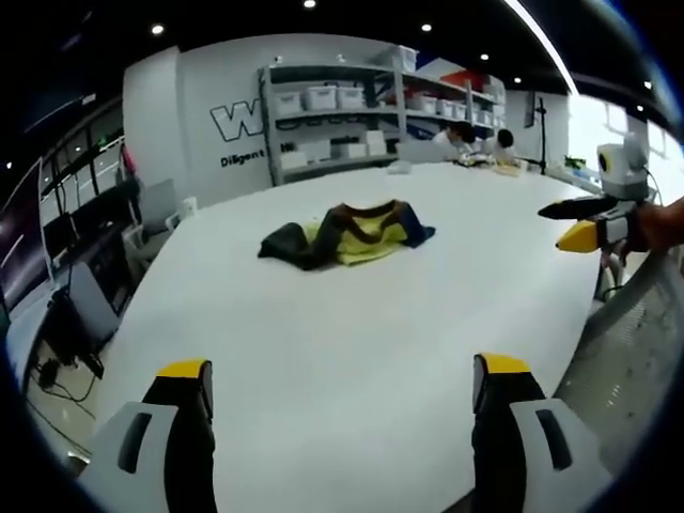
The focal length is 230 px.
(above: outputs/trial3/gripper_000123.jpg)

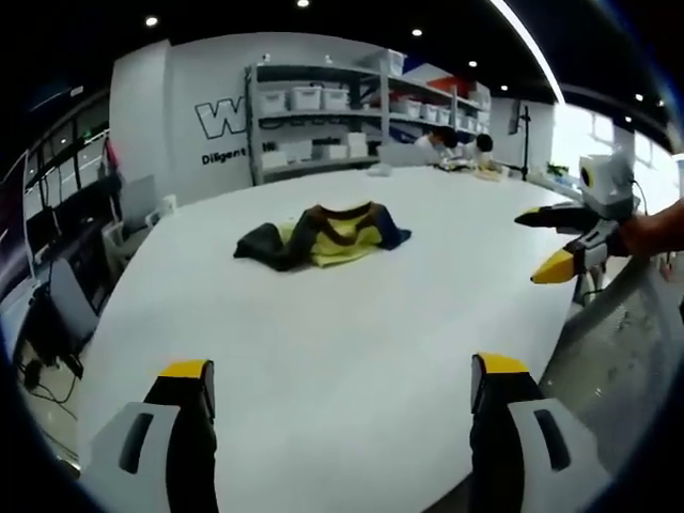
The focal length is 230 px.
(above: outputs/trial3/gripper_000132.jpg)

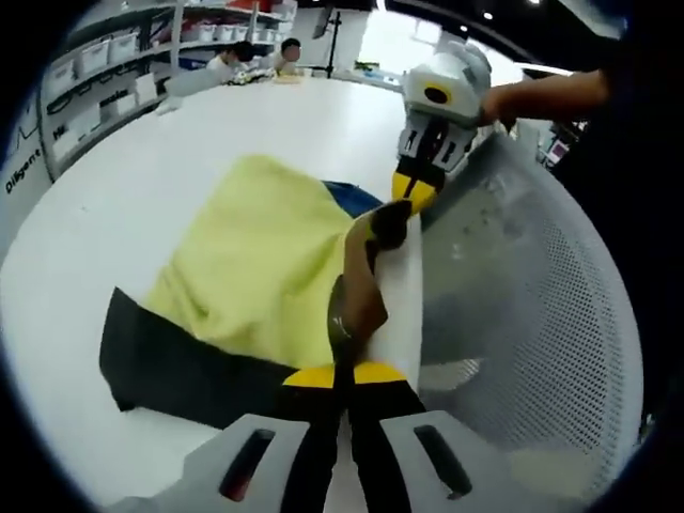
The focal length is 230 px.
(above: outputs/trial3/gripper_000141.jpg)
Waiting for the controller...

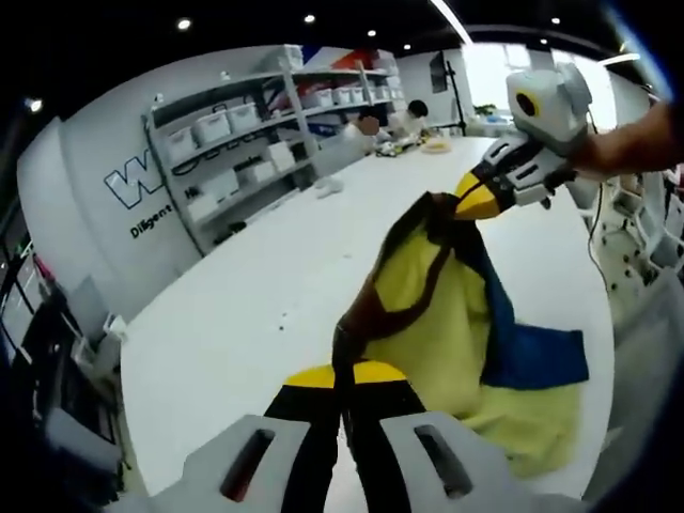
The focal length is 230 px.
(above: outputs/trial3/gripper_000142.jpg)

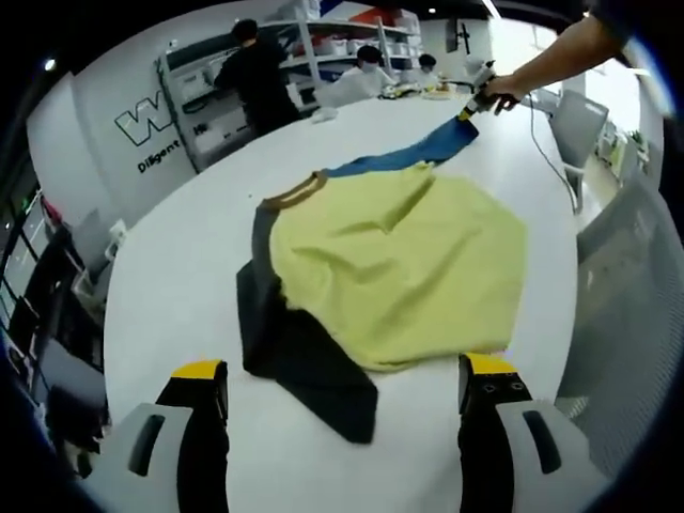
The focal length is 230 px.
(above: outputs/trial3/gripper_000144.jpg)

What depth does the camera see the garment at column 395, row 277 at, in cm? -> 22.5 cm.
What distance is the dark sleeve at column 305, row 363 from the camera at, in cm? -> 18.2 cm.
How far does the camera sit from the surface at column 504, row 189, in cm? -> 31.3 cm.
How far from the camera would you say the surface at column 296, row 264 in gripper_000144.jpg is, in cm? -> 26.3 cm.
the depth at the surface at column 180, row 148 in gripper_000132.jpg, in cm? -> 179.0 cm.
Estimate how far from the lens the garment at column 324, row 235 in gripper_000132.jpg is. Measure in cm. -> 38.2 cm.
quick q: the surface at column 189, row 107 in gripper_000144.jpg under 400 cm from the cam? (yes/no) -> Yes.
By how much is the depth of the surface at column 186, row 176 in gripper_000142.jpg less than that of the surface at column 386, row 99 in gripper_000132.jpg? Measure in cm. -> 34.5 cm.
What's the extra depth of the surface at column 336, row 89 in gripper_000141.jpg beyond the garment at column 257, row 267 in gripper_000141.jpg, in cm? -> 85.9 cm.
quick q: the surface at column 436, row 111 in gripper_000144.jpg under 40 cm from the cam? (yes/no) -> No.
